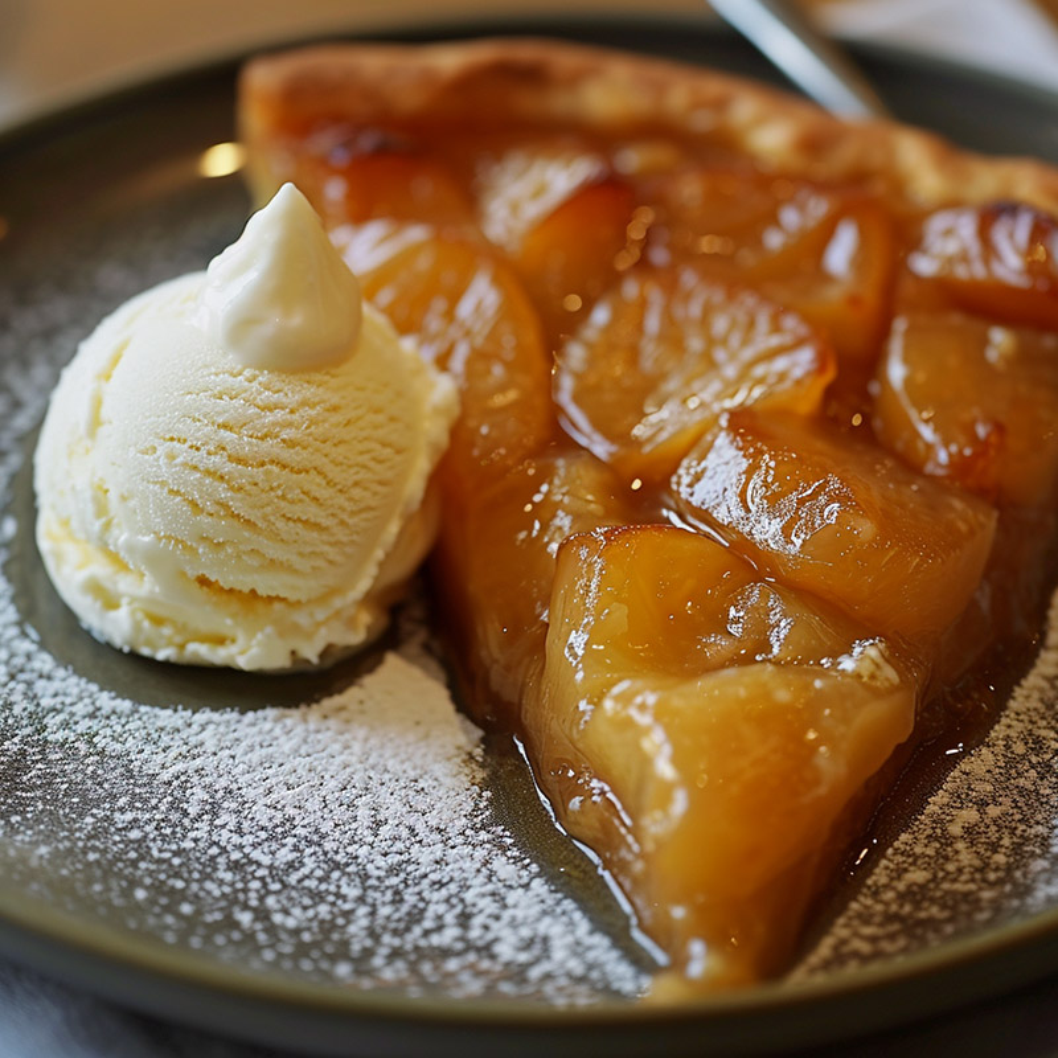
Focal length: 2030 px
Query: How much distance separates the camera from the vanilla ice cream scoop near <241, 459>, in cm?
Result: 25.3 centimeters
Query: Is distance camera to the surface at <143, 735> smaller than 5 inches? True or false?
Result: False
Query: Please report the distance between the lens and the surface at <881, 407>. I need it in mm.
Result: 277 millimeters
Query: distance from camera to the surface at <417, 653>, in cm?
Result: 26.7 centimeters
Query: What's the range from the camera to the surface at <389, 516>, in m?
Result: 0.264 meters
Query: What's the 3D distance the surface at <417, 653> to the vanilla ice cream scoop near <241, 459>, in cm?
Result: 3.6 centimeters
